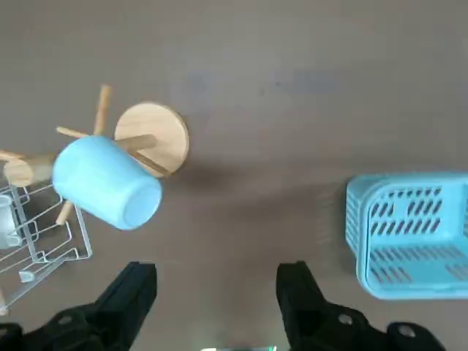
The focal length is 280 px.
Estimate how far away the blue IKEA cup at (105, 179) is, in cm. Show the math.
Physical span ≈ 10.2 cm
Endpoints: (60, 152), (156, 210)
Apparent span = √((156 − 60)² + (210 − 152)²) = 112 px
Depth = focal length × physical span / apparent span = 280 × 10.2 / 112 = 25.5 cm
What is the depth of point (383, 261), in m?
0.55
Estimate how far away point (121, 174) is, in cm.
25.5
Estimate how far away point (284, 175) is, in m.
0.58
